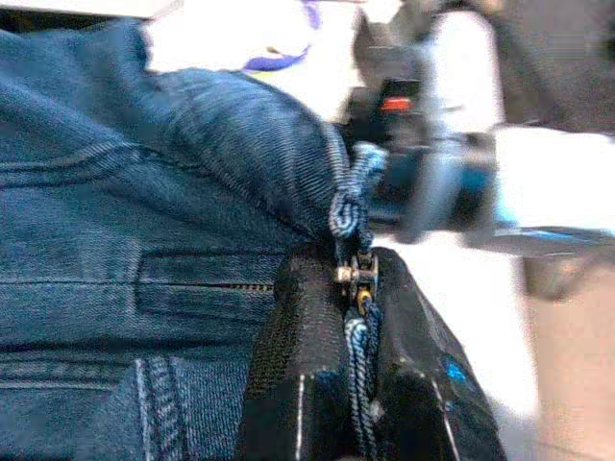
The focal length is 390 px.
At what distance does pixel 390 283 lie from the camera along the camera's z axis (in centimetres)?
7.3

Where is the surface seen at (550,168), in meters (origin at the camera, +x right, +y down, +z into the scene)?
(0.098, -0.026, 0.159)

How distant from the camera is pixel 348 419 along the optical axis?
6.0 centimetres

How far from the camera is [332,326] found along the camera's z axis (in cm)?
6.4

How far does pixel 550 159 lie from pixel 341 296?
134 millimetres

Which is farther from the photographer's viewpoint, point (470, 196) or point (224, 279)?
point (470, 196)

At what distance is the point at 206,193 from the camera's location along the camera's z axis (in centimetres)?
11.9

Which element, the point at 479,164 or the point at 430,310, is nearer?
the point at 430,310

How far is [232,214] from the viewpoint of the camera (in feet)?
0.384

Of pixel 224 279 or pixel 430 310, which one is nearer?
pixel 430 310

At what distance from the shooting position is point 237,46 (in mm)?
673

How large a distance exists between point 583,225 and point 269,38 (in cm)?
64.5

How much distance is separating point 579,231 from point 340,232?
0.418 feet

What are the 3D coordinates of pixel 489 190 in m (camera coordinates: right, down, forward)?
(0.072, -0.016, 0.156)

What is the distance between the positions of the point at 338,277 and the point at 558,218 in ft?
0.413

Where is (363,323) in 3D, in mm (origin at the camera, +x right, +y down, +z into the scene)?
(9, 16, 68)

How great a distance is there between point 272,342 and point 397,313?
2.1 cm

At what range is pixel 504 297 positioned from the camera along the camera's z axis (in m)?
0.354

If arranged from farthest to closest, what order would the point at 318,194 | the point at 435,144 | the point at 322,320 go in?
1. the point at 435,144
2. the point at 318,194
3. the point at 322,320

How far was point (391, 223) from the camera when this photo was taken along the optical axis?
151mm

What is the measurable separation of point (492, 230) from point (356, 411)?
124 millimetres

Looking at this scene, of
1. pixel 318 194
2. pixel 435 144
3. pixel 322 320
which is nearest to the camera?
pixel 322 320

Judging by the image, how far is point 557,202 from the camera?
0.158 meters
